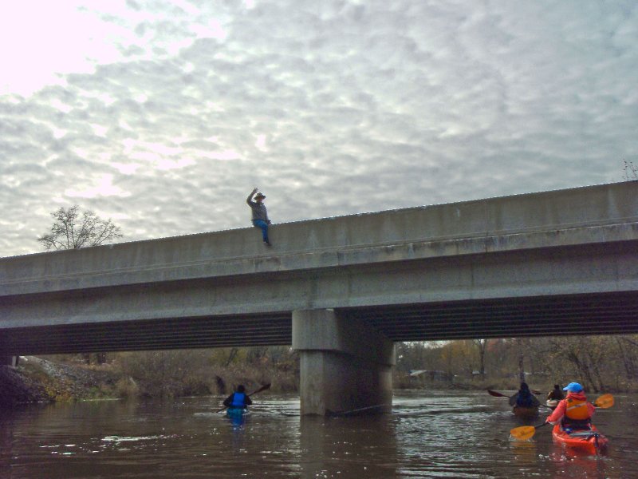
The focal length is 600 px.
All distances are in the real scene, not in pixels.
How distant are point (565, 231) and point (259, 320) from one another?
1038cm

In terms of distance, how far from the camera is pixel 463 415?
68.2 feet

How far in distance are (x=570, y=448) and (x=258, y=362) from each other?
49.0 metres

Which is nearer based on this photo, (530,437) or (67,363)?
(530,437)

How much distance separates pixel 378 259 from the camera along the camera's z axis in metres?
15.8

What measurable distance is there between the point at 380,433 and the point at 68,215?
4024 centimetres

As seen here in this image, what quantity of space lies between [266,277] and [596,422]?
10421 mm

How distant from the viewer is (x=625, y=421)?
56.3 feet

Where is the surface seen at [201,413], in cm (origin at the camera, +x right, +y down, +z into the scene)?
(-423, 627, 2159)

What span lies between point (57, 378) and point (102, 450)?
25178 millimetres

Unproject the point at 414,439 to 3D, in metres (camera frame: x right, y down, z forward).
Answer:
(1.94, 4.07, 12.22)

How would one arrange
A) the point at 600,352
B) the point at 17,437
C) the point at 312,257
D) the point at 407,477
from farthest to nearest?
the point at 600,352
the point at 312,257
the point at 17,437
the point at 407,477

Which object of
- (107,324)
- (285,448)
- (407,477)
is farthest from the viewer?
(107,324)

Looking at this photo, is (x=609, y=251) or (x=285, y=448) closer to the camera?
(x=285, y=448)

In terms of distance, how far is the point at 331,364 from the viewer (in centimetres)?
1702

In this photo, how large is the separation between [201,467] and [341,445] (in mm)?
3067

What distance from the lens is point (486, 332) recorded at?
23.4 m

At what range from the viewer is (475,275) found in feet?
50.1

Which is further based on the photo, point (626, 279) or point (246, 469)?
point (626, 279)

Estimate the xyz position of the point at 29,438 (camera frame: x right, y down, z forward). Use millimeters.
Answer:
(-6219, 4269, 12875)

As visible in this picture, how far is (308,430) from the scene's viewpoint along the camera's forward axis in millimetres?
13570

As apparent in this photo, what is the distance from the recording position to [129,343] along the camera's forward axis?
87.7ft

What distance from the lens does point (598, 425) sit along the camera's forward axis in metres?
16.1
